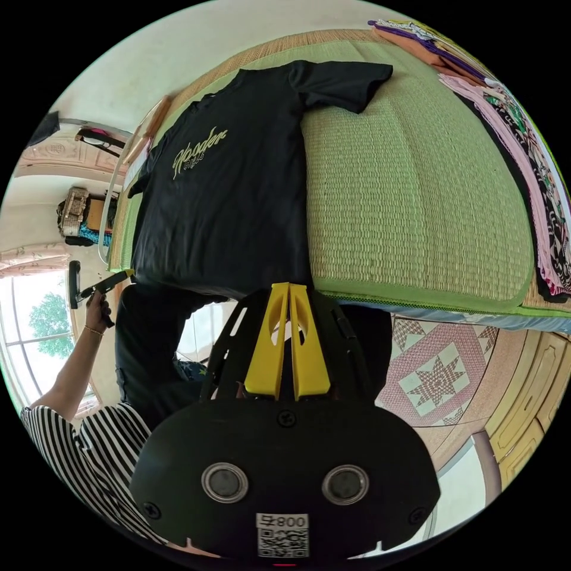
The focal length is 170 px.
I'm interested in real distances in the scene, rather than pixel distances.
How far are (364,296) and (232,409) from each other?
189 mm

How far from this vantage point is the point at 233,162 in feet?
0.889

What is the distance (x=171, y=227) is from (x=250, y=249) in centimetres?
28.7

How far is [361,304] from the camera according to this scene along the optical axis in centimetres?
20.8

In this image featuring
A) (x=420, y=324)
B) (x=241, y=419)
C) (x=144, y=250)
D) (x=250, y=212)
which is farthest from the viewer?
(x=420, y=324)

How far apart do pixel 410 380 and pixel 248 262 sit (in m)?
1.036

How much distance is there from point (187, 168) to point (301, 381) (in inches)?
21.54

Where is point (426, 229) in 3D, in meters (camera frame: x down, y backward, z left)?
(-0.074, -0.157, -0.170)

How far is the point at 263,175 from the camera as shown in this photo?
0.797ft

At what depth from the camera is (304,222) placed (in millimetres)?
223

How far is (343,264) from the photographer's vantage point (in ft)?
0.672

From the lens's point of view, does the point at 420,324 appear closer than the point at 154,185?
No

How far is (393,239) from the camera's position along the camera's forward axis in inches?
6.96

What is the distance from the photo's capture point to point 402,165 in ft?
0.526

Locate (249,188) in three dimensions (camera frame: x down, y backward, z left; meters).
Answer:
(-0.175, -0.255, 0.067)

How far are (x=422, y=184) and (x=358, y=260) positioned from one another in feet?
0.468

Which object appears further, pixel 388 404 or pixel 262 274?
pixel 388 404

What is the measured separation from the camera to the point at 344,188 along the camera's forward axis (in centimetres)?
20.0

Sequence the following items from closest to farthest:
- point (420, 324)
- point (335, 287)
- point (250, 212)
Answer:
point (335, 287), point (250, 212), point (420, 324)

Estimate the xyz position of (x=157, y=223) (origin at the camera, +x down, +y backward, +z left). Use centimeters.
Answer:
(-20.1, -39.8, 40.0)

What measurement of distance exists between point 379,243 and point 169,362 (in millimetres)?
598

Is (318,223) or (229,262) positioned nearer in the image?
(318,223)

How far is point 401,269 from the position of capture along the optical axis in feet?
0.568
